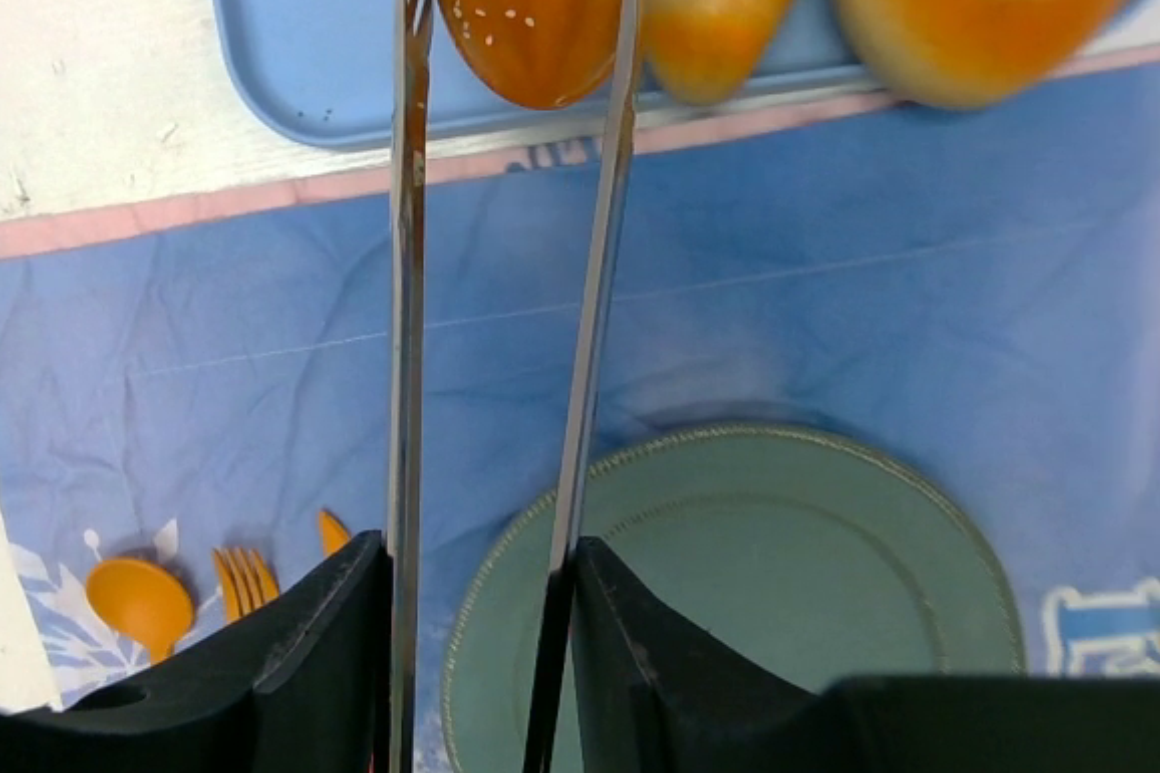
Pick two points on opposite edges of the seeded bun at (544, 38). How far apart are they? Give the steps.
Real span ≈ 4.1 cm
Edge pixels: (452, 38), (615, 38)
Span in the image = 615 - 452 = 163 px
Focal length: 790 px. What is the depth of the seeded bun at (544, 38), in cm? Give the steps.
Depth = focal length × real span / span in the image = 790 × 4.1 / 163 = 19.9 cm
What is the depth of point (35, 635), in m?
0.32
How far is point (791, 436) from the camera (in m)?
0.28
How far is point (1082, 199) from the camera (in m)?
0.27
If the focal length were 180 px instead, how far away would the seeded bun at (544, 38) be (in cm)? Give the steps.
Depth = focal length × real span / span in the image = 180 × 4.1 / 163 = 4.5 cm
